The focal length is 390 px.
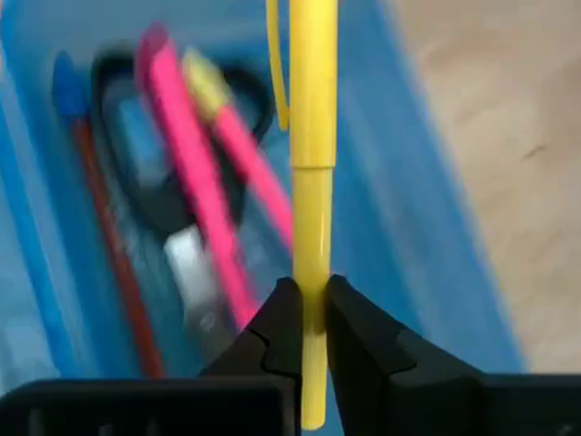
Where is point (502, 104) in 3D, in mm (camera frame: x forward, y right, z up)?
(241, 127, 68)

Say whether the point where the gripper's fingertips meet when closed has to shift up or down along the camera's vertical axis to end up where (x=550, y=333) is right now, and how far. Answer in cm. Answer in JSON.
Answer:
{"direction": "down", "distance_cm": 4.1}

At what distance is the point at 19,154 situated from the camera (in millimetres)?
122

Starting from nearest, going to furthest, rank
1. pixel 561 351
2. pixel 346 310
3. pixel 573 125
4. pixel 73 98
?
pixel 346 310, pixel 73 98, pixel 561 351, pixel 573 125

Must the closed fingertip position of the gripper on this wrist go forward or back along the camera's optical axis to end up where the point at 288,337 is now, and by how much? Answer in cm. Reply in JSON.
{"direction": "back", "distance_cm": 3.9}

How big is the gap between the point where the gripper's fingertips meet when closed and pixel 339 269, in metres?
0.068

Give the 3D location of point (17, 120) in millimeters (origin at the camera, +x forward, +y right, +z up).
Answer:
(122, -89, 32)

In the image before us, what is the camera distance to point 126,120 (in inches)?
5.59

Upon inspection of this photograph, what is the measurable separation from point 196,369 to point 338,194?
97 mm

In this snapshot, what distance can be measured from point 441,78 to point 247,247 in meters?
0.156

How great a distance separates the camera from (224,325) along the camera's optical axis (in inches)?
5.46

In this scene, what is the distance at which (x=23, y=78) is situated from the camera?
121mm

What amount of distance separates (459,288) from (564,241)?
107mm

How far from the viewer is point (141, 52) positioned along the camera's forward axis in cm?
14.1

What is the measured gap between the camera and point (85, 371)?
0.412 ft

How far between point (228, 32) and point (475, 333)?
0.166 m

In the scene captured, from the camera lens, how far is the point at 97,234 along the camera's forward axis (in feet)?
0.442

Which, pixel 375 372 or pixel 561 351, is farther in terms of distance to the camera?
pixel 561 351

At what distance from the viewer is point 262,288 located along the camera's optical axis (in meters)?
0.150

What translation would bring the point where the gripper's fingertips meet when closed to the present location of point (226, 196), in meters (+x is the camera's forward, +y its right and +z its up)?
(0.035, -0.028, 0.028)

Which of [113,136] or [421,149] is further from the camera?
[421,149]

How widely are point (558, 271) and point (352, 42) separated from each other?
0.171 metres

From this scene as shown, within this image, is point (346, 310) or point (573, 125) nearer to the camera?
point (346, 310)

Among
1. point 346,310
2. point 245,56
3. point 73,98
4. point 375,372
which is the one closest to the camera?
point 375,372

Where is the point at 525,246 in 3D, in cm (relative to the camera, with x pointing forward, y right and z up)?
(22.2, 13.0, -1.6)

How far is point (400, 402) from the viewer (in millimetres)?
55

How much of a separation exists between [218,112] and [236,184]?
28mm
